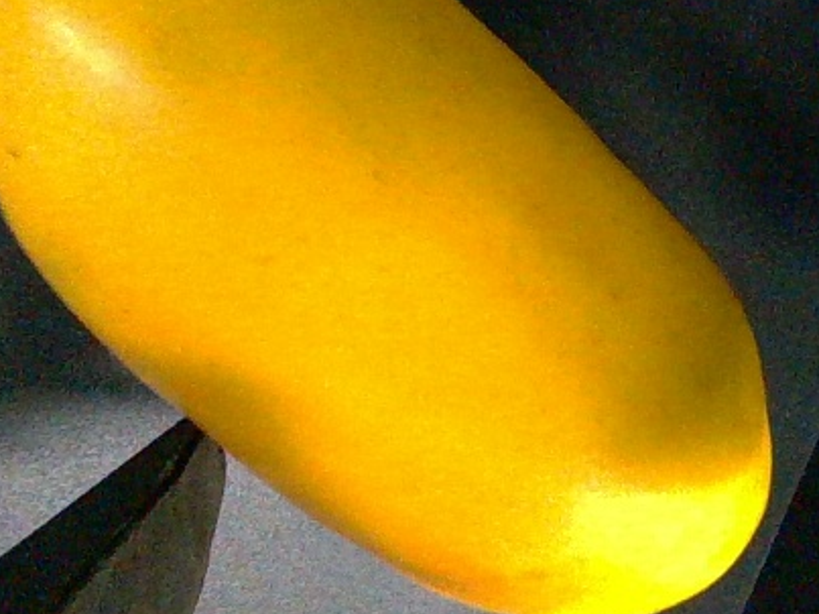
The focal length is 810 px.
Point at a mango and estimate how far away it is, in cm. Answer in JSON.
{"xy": [346, 222], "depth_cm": 7.1}
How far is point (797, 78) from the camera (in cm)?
14.4
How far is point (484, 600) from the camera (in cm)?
9.1
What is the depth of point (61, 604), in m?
0.069
